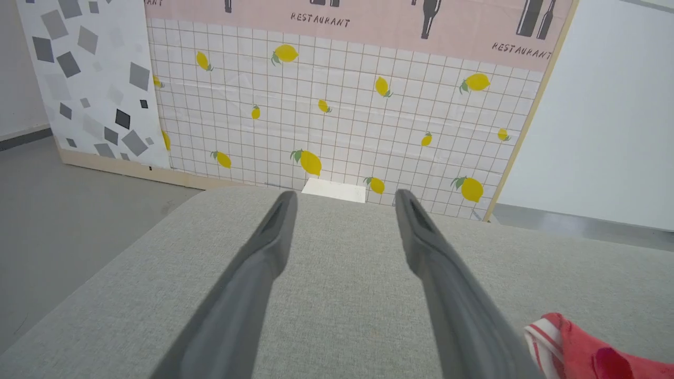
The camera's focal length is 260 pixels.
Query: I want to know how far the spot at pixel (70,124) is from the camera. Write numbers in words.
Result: Forty inches.
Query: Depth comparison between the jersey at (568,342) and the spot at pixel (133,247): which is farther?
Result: The spot at pixel (133,247).
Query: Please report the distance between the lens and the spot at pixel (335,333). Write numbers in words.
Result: Nine inches.
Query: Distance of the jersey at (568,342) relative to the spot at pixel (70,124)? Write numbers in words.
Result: Sixty-two inches.
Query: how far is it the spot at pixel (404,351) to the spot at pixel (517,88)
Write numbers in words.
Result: Thirty-four inches.
